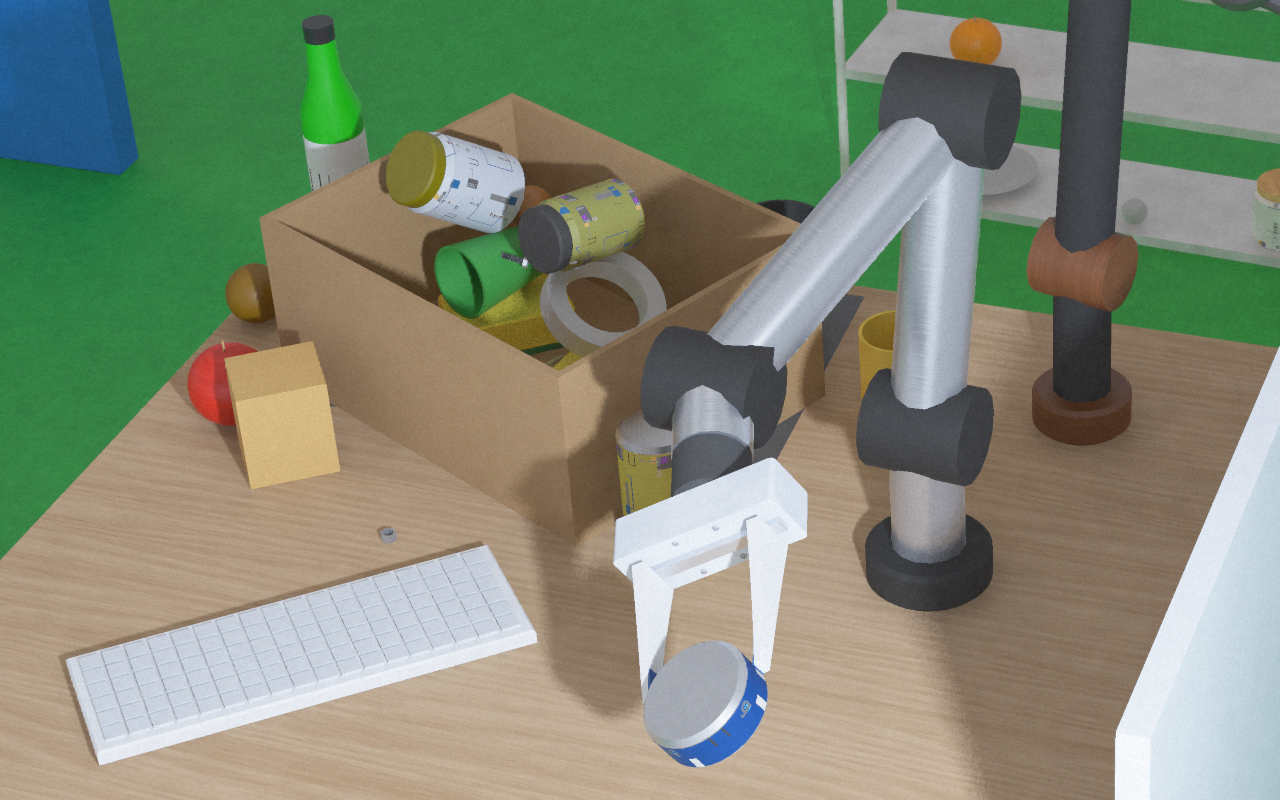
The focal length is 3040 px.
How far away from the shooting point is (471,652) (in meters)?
2.421

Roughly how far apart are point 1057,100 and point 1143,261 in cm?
27.1

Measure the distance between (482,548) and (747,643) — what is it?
9.96 inches

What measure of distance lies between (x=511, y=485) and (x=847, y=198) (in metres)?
0.465

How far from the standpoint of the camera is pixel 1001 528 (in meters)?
2.523

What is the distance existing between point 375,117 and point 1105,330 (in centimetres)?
265.4

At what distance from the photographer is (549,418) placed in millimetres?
2488

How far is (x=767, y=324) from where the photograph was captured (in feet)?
7.397

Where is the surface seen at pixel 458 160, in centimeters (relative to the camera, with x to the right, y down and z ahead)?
(-16.2, -21.4, 271.3)

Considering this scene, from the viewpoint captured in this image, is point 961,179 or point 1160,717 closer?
point 1160,717

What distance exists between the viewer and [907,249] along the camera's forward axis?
7.637 feet

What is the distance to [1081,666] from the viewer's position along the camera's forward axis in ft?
7.760

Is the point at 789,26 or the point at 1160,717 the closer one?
the point at 1160,717

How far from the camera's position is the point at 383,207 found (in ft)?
9.176

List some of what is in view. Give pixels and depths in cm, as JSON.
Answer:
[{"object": "jar", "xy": [581, 226], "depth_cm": 265.1}]

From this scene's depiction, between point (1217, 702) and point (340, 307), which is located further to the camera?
point (340, 307)

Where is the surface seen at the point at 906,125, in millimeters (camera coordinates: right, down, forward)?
(200, -206, 2278)

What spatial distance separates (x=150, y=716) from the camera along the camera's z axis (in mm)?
2374
